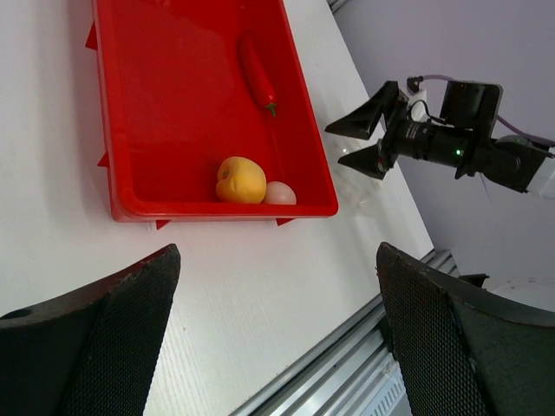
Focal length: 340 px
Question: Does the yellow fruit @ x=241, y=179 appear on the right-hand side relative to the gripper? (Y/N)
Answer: N

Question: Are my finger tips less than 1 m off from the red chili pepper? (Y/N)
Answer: Y

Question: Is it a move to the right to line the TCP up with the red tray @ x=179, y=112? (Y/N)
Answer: N

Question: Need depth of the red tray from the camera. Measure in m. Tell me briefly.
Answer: Roughly 0.425 m.

